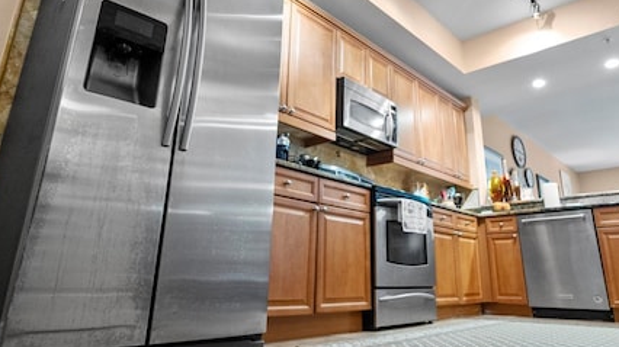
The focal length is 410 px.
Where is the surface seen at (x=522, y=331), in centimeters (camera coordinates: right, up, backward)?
(134, -98, -260)

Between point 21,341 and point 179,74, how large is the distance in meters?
1.02

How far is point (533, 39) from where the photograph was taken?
12.6 feet

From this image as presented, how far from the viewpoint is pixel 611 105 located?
5.29 metres

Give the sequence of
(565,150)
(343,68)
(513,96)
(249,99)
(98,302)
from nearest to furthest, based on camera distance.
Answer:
1. (98,302)
2. (249,99)
3. (343,68)
4. (513,96)
5. (565,150)

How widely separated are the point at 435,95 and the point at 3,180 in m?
3.78

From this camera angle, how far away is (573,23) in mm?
3598

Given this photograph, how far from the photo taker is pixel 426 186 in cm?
433

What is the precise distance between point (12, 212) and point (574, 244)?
392 cm

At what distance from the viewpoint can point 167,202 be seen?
1628 millimetres

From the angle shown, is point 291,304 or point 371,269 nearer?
point 291,304

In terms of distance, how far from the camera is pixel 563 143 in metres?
6.99

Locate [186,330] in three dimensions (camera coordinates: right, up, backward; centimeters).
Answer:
(-45, -57, -162)

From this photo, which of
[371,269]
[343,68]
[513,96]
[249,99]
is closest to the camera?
[249,99]

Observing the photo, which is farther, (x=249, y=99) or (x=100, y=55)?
(x=249, y=99)

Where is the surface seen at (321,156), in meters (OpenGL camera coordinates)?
(0.11, 0.15, -3.44)

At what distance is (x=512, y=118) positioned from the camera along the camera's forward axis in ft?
18.8

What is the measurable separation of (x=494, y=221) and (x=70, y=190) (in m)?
3.75

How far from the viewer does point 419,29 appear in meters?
3.67

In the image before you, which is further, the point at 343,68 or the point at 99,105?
the point at 343,68

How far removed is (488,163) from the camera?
532 cm

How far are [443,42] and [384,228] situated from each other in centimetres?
220

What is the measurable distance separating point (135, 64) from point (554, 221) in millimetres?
3627
